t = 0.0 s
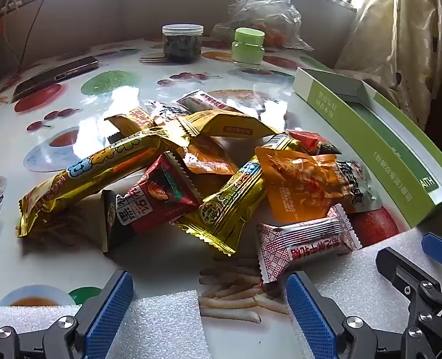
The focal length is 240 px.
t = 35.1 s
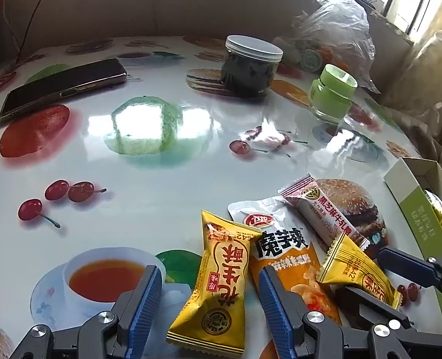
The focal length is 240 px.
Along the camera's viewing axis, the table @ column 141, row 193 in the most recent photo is 153 millimeters out.
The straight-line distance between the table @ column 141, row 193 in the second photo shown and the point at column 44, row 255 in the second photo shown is 78 millimeters.
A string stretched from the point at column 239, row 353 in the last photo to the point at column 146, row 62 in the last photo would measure 347 millimeters.
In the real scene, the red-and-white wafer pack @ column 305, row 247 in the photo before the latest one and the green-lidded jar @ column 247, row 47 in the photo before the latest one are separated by 341 millimeters, point to point.
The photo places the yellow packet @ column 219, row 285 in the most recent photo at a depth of 104 millimeters.
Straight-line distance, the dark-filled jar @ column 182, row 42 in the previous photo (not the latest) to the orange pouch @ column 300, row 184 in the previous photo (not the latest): 328 millimeters.
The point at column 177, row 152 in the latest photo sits 185 millimeters from the camera.
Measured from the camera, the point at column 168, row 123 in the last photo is 208 millimeters away.
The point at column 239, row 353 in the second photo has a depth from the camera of 94 millimeters.
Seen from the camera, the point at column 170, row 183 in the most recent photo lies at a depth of 163 millimeters.
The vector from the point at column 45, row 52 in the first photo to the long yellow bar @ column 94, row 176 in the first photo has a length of 602 millimeters.
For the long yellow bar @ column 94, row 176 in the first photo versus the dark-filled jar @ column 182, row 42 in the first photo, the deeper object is the dark-filled jar.
